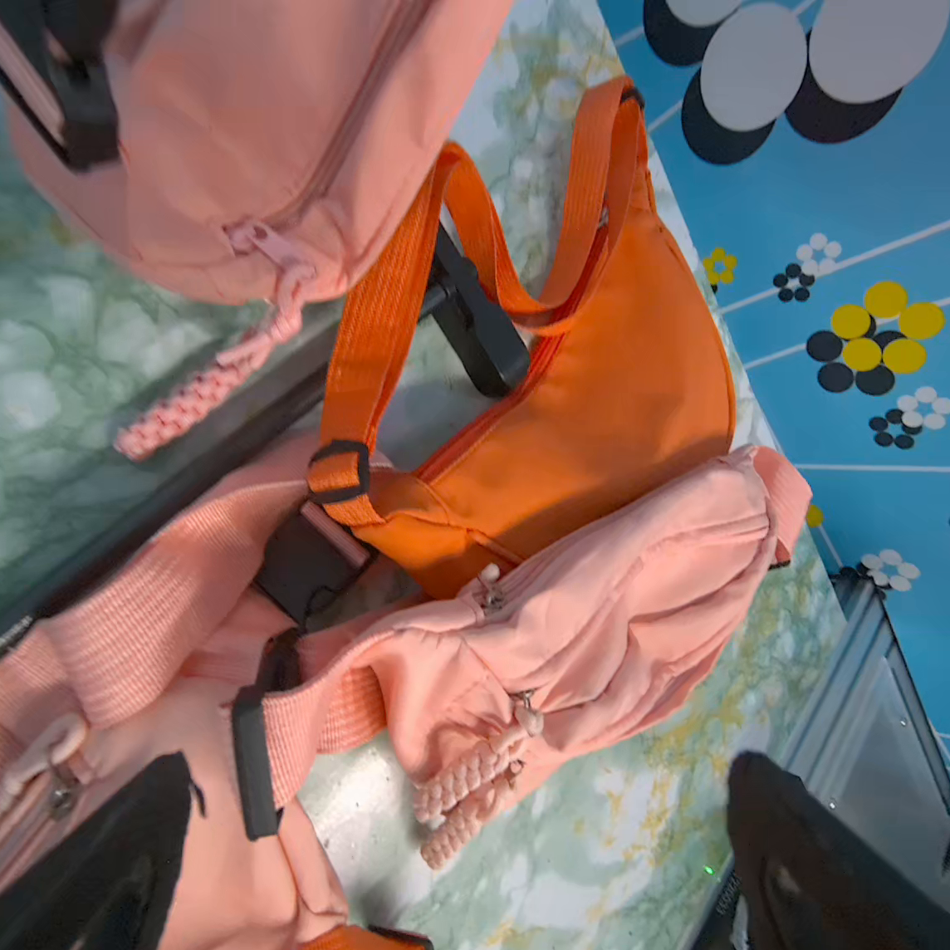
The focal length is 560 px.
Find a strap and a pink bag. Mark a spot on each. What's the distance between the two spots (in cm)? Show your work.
Strap: at (608, 136), depth ≈ 36.5 cm
Pink bag: at (514, 676), depth ≈ 24.4 cm
Offset across the image ≈ 29.7 cm
Depth offset = 36.5 − 24.4 = 12.1 cm
Total distance = √(offset across the image² + depth offset²) = √(29.7² + 12.1²) = 32.1 cm
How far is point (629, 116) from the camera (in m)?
0.385
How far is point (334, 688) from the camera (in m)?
0.213
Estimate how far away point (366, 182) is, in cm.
18.4
